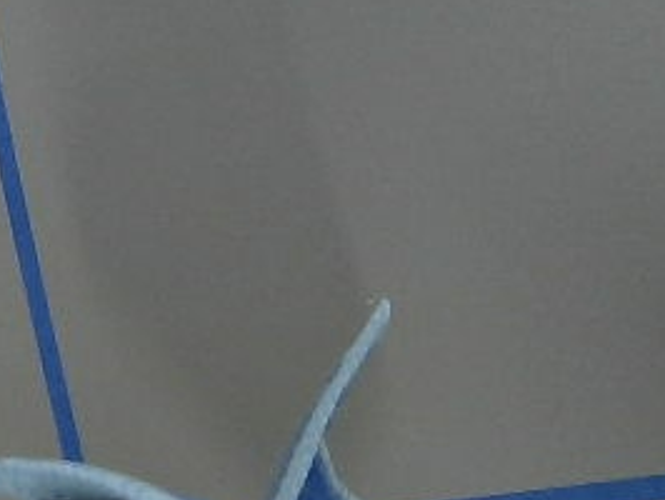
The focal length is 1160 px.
Report the depth value at the point at column 546, row 408. In cm, please. 46.5 cm.
Work out how far the point at column 416, row 476 is from the camera's viewpoint. In cm, please. 47.8 cm.
Compute the depth of the point at column 663, row 38 in camera coordinates. In cm, please. 44.7 cm.
